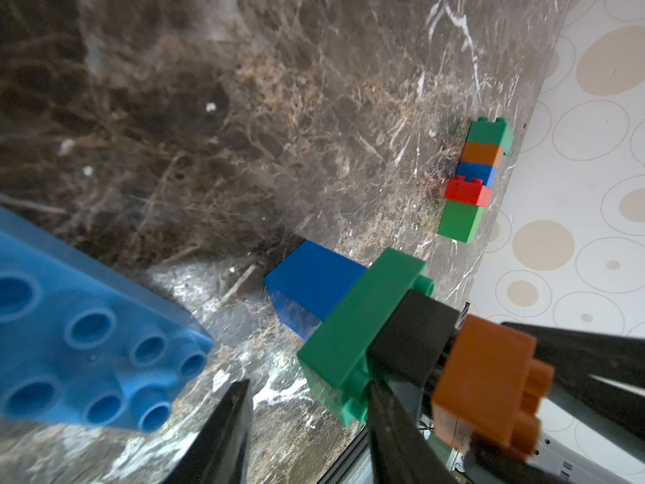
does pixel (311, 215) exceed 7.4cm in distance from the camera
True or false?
true

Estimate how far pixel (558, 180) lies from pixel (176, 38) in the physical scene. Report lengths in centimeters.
It's about 76.3cm.

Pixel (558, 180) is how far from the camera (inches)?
23.8in from the camera.

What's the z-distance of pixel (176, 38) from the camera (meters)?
0.074m or so.

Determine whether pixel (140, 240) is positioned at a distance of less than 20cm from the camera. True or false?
true

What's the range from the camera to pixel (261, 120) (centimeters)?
Pixel (261, 120) sits about 10.2cm away.

